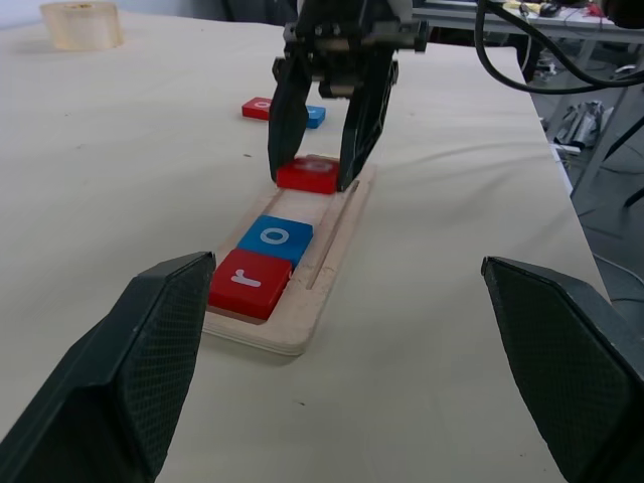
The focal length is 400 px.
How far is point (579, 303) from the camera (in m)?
0.069
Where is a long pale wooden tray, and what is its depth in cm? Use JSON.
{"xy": [285, 334], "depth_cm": 17.0}
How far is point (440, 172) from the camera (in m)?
0.318
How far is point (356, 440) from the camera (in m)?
0.144
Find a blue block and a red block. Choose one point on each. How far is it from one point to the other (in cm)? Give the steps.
Blue block: at (274, 236), depth ≈ 21.3 cm
Red block: at (249, 281), depth ≈ 18.3 cm
Offset across the image ≈ 2.2 cm
Depth offset = 21.3 - 18.3 = 3.0 cm
Total distance = √(offset across the image² + depth offset²) = √(2.2² + 3.0²) = 3.7 cm
